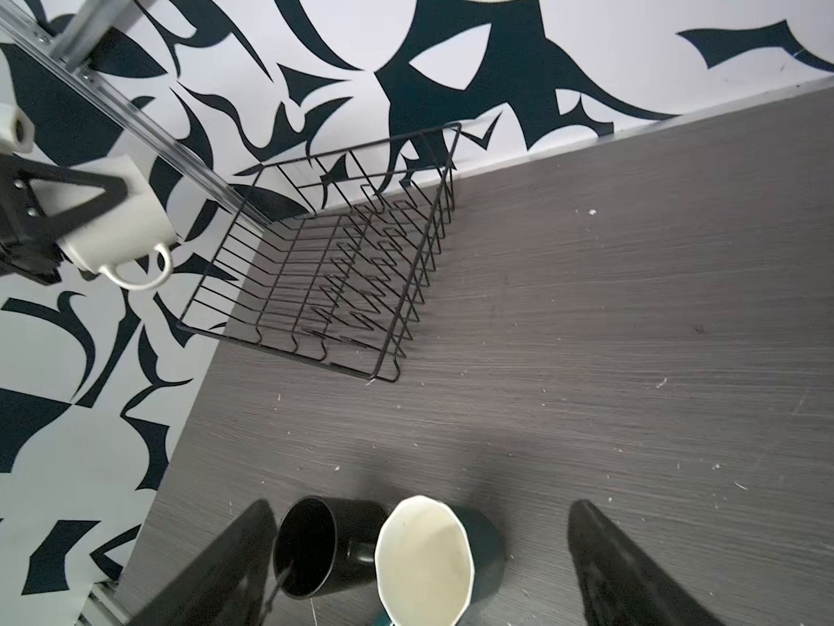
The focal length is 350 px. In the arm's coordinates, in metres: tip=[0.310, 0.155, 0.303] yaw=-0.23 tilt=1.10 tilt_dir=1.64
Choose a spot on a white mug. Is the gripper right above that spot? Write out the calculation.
White mug: at (117, 228)
Where the gripper would land: (598, 542)
Offset right in the image ≈ -0.299 m
Offset up in the image ≈ 0.216 m
Image right, in the arm's axes = (cos(yaw), sin(yaw)) = (cos(-0.23), sin(-0.23)) = (0.974, -0.228)
Image up, in the arm's axes = (-sin(yaw), cos(yaw)) = (0.228, 0.974)
Move = offset right · image right + offset up · image up = -0.299 · (0.974, -0.228) + 0.216 · (0.228, 0.974) = (-0.242, 0.279) m
Target = tip + move = (0.310, 0.155) + (-0.242, 0.279) = (0.068, 0.434) m
Distance to move = √((-0.242)² + 0.279²) = 0.369 m
Lined up (within 0.02 m)? 0.369 ≥ 0.02, so no
